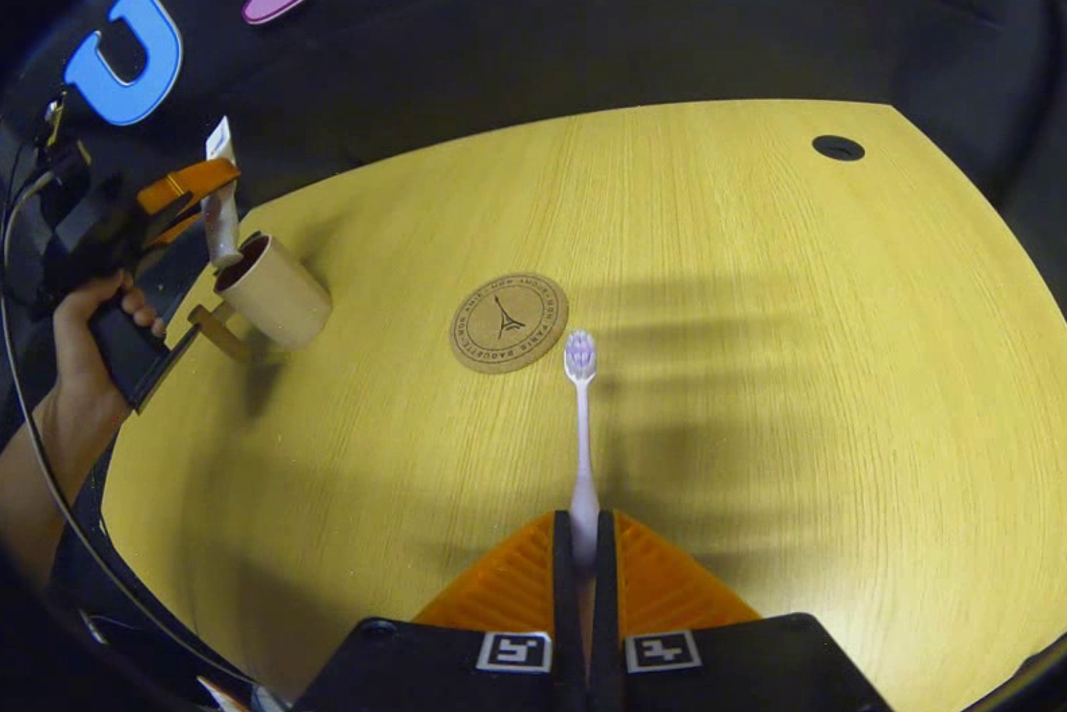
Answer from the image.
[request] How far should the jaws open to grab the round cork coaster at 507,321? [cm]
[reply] about 9.4 centimetres
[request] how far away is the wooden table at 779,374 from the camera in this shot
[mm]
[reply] about 233 millimetres
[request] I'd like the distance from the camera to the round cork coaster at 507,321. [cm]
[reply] about 31.5 centimetres
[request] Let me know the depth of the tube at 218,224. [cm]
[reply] about 26.9 centimetres
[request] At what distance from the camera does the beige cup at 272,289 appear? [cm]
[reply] about 31.3 centimetres
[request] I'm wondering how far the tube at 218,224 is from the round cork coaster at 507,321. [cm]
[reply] about 27.4 centimetres
